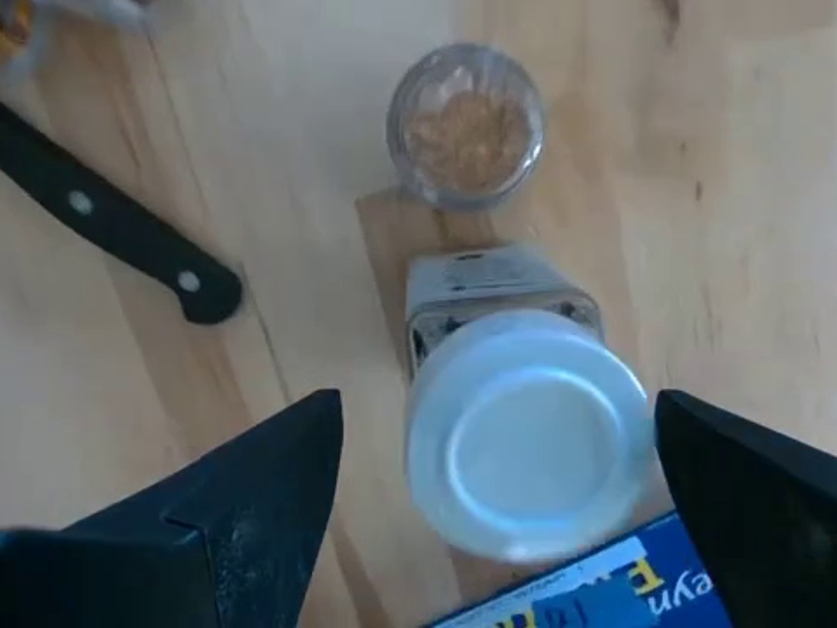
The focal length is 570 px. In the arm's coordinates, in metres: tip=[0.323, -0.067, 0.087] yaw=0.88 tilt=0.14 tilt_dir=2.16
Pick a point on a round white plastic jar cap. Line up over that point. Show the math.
Round white plastic jar cap: pixel (529, 428)
Spot straight below the gripper: (502, 411)
Offset right in the image ≈ 0.002 m
Offset up in the image ≈ 0.002 m
Image right, in the arm's axes = (cos(yaw), sin(yaw)) = (cos(0.88), sin(0.88)) = (0.637, 0.771)
Image up, in the arm's axes = (-sin(yaw), cos(yaw)) = (-0.771, 0.637)
Move = offset right × image right + offset up × image up = 0.002 × (0.637, 0.771) + 0.002 × (-0.771, 0.637) = (0.000, 0.003) m
Goal = tip + move = (0.323, -0.067) + (0.000, 0.003) = (0.323, -0.064) m
Distance to move = √(0.000² + 0.003²) = 0.003 m
Lined up before the move (within 0.02 m)? 0.003 < 0.02, so yes
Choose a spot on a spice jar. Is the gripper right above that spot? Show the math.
Spice jar: pixel (466, 103)
Spot straight below the gripper: (502, 411)
Offset right in the image ≈ -0.005 m
Offset up in the image ≈ 0.061 m
Image right, in the arm's axes = (cos(yaw), sin(yaw)) = (cos(0.88), sin(0.88)) = (0.637, 0.771)
Image up, in the arm's axes = (-sin(yaw), cos(yaw)) = (-0.771, 0.637)
Move = offset right × image right + offset up × image up = -0.005 × (0.637, 0.771) + 0.061 × (-0.771, 0.637) = (-0.050, 0.035) m
Goal = tip + move = (0.323, -0.067) + (-0.050, 0.035) = (0.273, -0.032) m
Distance to move = √((-0.050)² + 0.035²) = 0.061 m
Lined up (within 0.02 m)? 0.061 ≥ 0.02, so no
